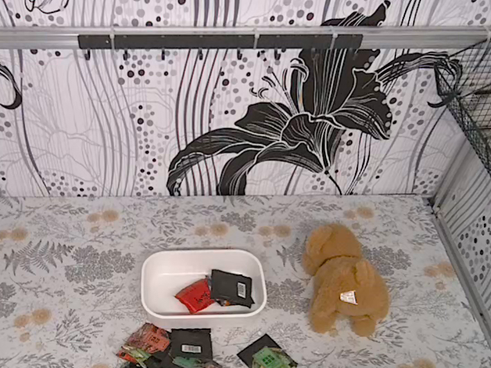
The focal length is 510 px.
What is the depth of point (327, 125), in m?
1.127
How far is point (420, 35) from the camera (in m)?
0.950
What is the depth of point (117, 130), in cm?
112.8
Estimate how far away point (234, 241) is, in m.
1.159
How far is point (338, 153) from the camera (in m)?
1.180
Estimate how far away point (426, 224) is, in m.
1.186
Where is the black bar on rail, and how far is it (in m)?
(319, 42), 0.932 m
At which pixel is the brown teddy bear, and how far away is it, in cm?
(343, 284), 91.9 cm
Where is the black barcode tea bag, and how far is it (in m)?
(191, 348), 0.951 m
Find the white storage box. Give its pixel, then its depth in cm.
(163, 273), 107.3 cm
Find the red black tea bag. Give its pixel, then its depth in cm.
(148, 340), 96.8 cm
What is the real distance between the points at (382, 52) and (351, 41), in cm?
10.3
